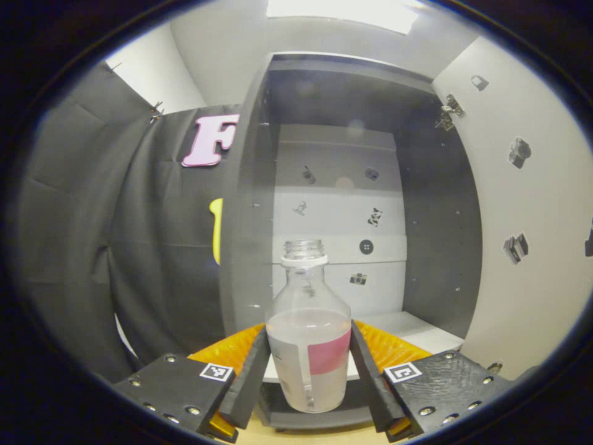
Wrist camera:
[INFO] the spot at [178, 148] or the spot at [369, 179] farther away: the spot at [178, 148]
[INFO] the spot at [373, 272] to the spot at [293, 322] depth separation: 15.4 in
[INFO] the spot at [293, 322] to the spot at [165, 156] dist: 39.1 in
